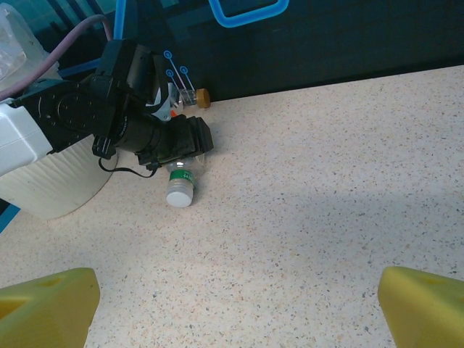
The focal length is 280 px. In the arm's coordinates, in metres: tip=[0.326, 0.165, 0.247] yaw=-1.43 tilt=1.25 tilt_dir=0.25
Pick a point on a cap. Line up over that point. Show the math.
Cap: at (178, 192)
Spot straight below the gripper: below the image
Offset right in the image: about -0.156 m
Offset up in the image: about 0.239 m
Image right, in the arm's axes = (cos(yaw), sin(yaw)) = (cos(-1.43), sin(-1.43)) = (0.140, -0.990)
Image up, in the arm's axes = (-sin(yaw), cos(yaw)) = (0.990, 0.140)
Move = offset right * image right + offset up * image up = -0.156 * (0.140, -0.990) + 0.239 * (0.990, 0.140) = (0.215, 0.188) m
Goal = tip + move = (0.326, 0.165) + (0.215, 0.188) = (0.541, 0.353) m
Distance to move = sqrt(0.215^2 + 0.188^2) = 0.286 m
Lined up before moving (within 0.02 m)? 0.286 >= 0.02, so no
